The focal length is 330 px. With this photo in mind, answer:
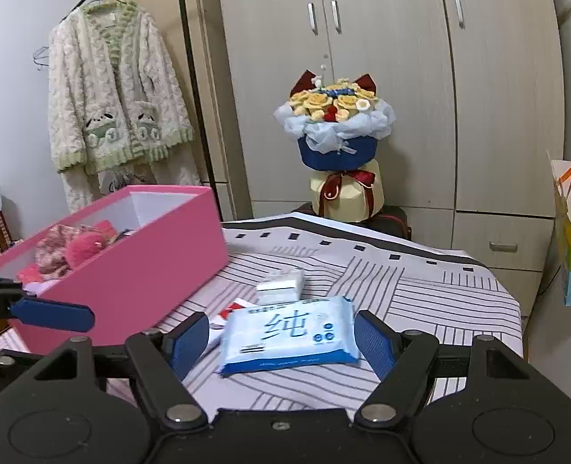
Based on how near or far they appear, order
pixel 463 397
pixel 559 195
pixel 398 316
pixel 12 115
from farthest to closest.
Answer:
pixel 12 115 → pixel 559 195 → pixel 398 316 → pixel 463 397

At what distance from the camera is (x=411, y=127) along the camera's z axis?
870 mm

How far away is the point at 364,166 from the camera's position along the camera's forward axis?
31.47 inches

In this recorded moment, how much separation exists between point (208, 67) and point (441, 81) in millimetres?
862

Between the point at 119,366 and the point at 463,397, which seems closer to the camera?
the point at 463,397

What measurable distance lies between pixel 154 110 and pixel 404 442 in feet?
4.388

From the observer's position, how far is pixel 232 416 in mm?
55

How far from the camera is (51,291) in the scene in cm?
23.5

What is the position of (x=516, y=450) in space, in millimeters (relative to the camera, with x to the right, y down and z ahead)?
(39, 36, 35)

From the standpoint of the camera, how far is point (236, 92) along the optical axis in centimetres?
104.4

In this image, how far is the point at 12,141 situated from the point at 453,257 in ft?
5.816

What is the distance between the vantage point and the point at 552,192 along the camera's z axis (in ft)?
2.422

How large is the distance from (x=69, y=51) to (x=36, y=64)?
60.4 cm

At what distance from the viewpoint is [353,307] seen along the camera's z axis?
337mm

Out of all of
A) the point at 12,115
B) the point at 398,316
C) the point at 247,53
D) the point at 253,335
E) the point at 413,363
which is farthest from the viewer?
the point at 12,115

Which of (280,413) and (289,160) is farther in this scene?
(289,160)

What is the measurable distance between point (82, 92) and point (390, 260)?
3.553ft

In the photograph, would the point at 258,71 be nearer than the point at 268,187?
Yes

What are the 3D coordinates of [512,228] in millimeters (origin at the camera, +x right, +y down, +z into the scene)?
(705, -18, 844)

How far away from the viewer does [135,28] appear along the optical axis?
0.996 metres

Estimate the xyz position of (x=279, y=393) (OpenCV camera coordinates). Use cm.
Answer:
(-0.5, 13.5, 25.4)

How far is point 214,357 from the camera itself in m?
0.300

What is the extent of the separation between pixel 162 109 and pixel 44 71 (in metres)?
0.821
